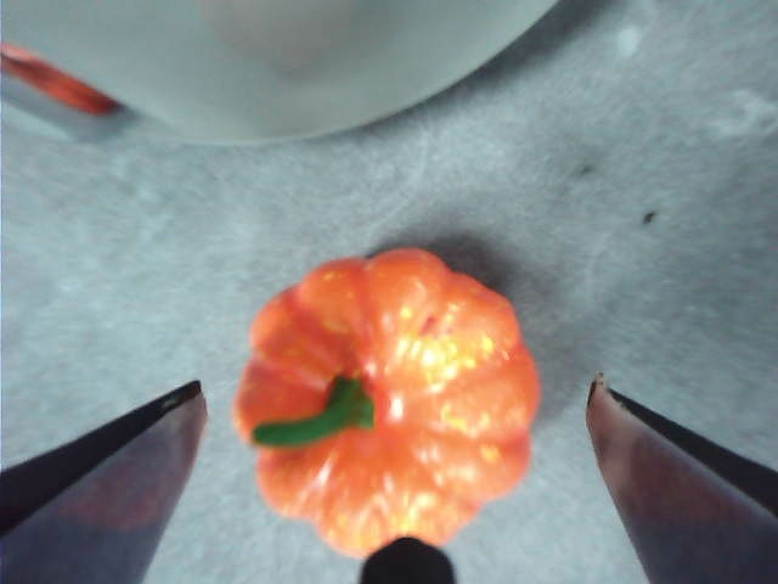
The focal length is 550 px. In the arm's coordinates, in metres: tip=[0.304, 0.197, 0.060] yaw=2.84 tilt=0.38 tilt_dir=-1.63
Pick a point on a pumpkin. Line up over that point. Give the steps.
Pumpkin: pixel (389, 396)
Going straight down, the gripper lands at: (398, 394)
Gap right in the picture ~ -0.003 m
Gap up in the picture ~ -0.001 m
Picture right, in the arm's axes = (cos(yaw), sin(yaw)) = (cos(2.84), sin(2.84)) = (-0.955, 0.297)
Picture up, in the arm's axes = (-sin(yaw), cos(yaw)) = (-0.297, -0.955)
Move = gap right * picture right + gap up * picture up = -0.003 * (-0.955, 0.297) + (-0.001) * (-0.297, -0.955) = (0.003, 0.000) m
New position = tip + move = (0.304, 0.197) + (0.003, 0.000) = (0.307, 0.197) m
Distance to move = sqrt(0.003**2 + 0.000**2) = 0.003 m
Lined up to begin with (within 0.02 m)? 0.003 < 0.02, so yes
